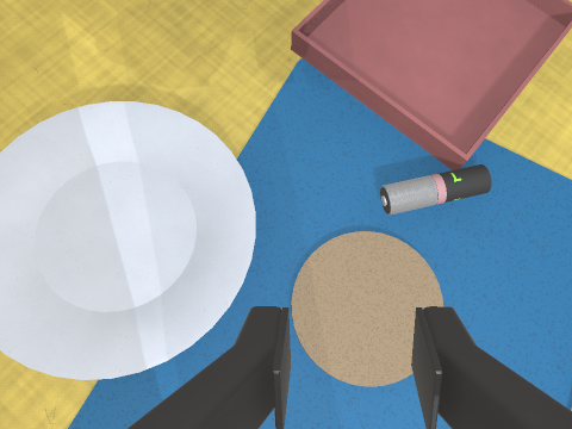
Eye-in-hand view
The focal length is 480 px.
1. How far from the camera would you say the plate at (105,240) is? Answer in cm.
approx. 28.2 cm
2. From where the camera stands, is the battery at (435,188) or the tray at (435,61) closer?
the battery
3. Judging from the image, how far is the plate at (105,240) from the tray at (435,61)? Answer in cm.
approx. 24.1 cm
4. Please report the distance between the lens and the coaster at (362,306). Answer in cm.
approx. 27.1 cm
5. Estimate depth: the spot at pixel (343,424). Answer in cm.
approx. 25.5 cm
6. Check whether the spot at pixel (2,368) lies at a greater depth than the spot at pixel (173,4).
no
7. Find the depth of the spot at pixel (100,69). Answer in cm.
approx. 32.4 cm
